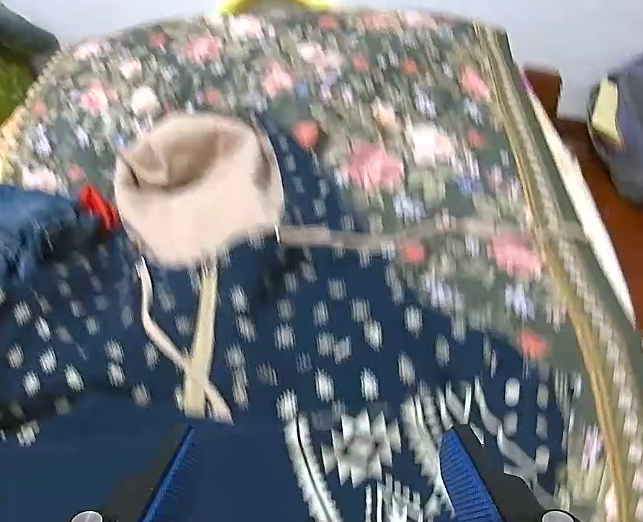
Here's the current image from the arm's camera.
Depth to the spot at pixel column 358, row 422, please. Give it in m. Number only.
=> 0.217
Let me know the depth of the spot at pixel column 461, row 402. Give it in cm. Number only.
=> 21.8
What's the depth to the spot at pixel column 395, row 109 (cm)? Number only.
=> 46.4
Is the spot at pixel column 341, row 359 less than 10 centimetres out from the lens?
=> No
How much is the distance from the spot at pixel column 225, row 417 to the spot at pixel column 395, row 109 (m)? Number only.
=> 0.370
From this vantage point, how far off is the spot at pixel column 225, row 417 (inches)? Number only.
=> 9.1
